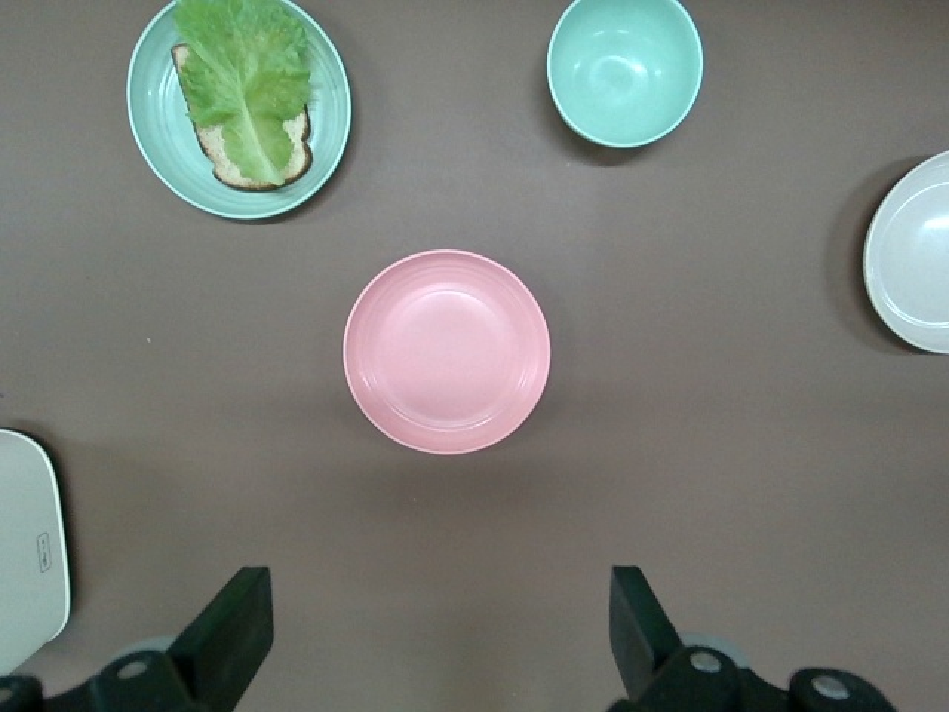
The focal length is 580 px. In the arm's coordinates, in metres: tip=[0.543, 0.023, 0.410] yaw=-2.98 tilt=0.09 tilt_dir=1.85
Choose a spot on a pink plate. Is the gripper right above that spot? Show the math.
Pink plate: at (447, 344)
Going straight down, the gripper lands at: (464, 349)
Error right in the image: about -0.016 m
Error up in the image: about 0.005 m
Image right, in the arm's axes = (cos(yaw), sin(yaw)) = (cos(-2.98), sin(-2.98)) = (-0.987, -0.161)
Image up, in the arm's axes = (-sin(yaw), cos(yaw)) = (0.161, -0.987)
Move = error right * image right + error up * image up = -0.016 * (-0.987, -0.161) + 0.005 * (0.161, -0.987) = (0.017, -0.002) m
Goal = tip + move = (0.543, 0.023) + (0.017, -0.002) = (0.560, 0.021) m
Length of the move = sqrt(0.017^2 + (-0.002)^2) = 0.017 m
Lined up (within 0.02 m)? 0.017 < 0.02, so yes
